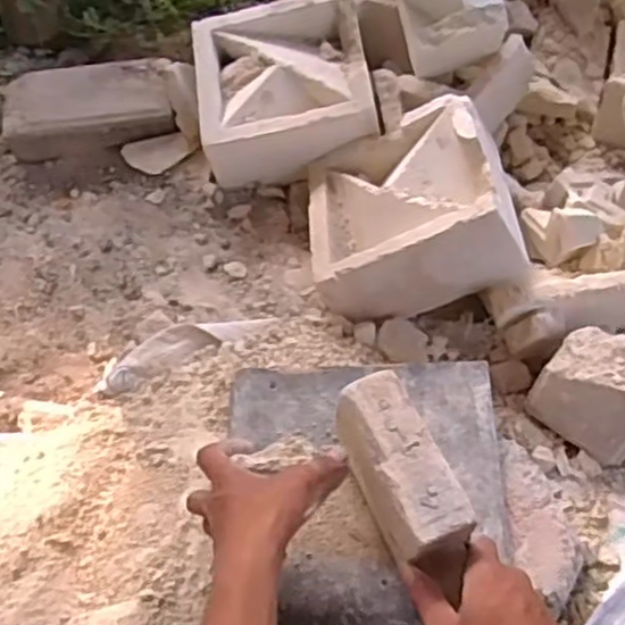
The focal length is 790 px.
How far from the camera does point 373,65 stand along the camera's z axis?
1.029 m

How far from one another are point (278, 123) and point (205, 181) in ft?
0.430

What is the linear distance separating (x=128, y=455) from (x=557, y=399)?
1.349 ft

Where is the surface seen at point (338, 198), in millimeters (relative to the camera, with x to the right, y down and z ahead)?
(29, -129, 889)

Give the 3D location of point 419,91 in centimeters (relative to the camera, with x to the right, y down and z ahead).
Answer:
(12.8, -26.3, 94.1)

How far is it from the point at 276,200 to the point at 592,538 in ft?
1.685

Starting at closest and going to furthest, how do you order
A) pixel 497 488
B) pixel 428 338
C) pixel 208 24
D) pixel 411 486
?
pixel 411 486 → pixel 497 488 → pixel 428 338 → pixel 208 24

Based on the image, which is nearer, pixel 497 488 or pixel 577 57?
pixel 497 488

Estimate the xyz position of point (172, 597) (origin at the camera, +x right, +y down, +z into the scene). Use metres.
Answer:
(-0.114, 0.232, 0.636)

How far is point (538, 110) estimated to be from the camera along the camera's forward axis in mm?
989

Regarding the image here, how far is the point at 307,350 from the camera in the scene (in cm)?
80.3

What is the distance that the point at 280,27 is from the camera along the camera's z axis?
3.177ft

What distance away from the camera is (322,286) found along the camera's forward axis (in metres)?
0.805

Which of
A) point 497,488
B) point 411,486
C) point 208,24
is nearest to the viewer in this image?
point 411,486

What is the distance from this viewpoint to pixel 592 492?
73.8 cm

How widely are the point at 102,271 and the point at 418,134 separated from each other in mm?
390

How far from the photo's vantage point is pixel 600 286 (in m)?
0.767

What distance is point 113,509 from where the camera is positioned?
710mm

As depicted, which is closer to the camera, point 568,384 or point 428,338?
point 568,384

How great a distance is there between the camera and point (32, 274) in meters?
0.918

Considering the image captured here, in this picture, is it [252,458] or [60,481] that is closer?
[252,458]

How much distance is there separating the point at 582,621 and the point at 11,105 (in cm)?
86.9

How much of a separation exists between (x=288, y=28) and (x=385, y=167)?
0.227 metres
